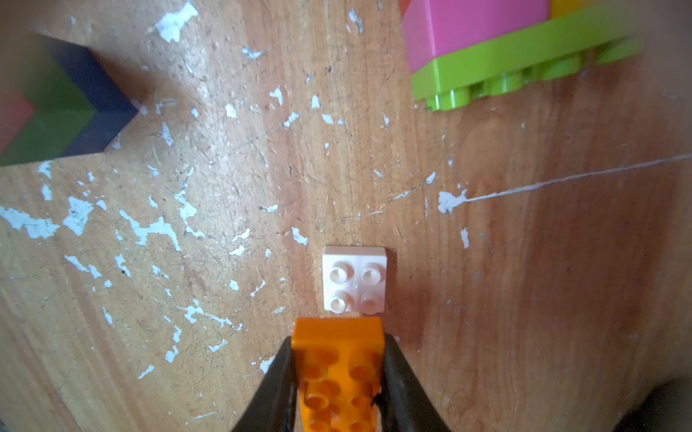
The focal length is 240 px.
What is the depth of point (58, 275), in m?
0.15
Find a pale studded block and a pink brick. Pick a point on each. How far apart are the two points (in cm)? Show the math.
Pale studded block: pixel (354, 266), depth ~ 12.0 cm
Pink brick: pixel (445, 26), depth ~ 7.2 cm
Offset in the image plane ~ 8.1 cm
Depth offset = 12.0 - 7.2 = 4.8 cm
Distance = sqrt(offset in the image plane**2 + depth offset**2) = sqrt(8.1**2 + 4.8**2) = 9.4 cm
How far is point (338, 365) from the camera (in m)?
0.08
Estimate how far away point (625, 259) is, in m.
0.12
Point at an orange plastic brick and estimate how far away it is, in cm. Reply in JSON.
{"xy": [337, 347], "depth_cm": 8.1}
